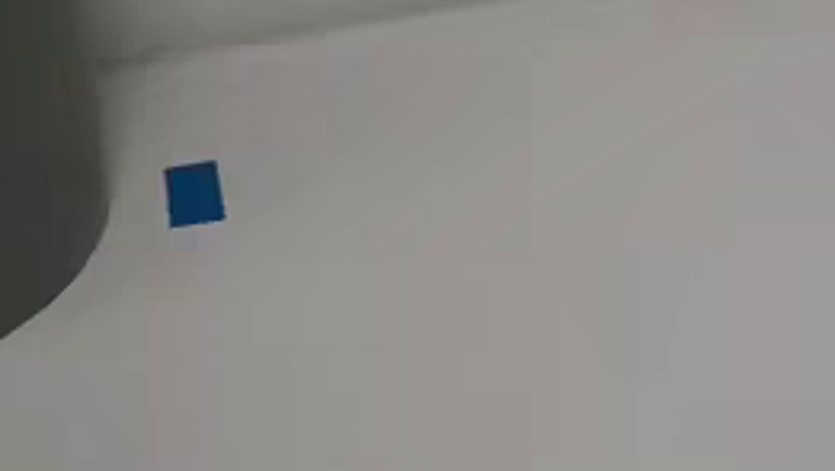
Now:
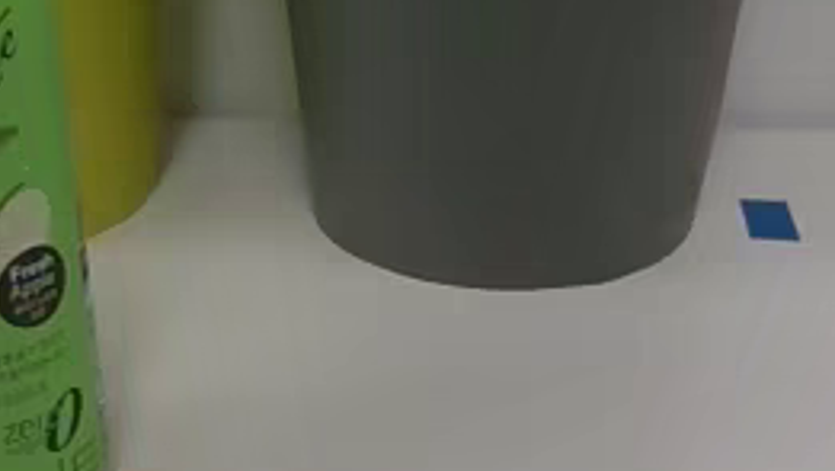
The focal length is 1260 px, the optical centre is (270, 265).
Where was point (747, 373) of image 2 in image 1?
[148, 448]
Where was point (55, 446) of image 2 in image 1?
out of view
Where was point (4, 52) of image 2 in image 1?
out of view
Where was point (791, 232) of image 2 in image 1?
[216, 207]
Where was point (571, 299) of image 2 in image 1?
out of view
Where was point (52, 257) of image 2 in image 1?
out of view
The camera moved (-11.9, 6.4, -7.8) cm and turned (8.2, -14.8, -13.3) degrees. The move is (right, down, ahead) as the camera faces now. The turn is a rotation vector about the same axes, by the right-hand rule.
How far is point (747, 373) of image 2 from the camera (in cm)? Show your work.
In image 1: (148, 448)
Lens distortion: small
With the camera's turn undone = (148, 448) rotated by (-8.2, 14.8, 13.3) degrees = (412, 642)
Parallax in x = 412 - 747 = -335 px
Pixels from centre = 412 - 270 = 142 px
Depth = (focal length * move right - pixels from centre * move ahead) / parallax = (1260 * (-11.9) - 142 * (-7.8)) / (-335) = (-14994 - (-1107.6)) / (-335) = -13886.4 / (-335) = 41.5 cm
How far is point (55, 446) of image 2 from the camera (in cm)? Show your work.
In image 1: out of view, so can't triangulate
Estimated depth ≈ 33.6 cm
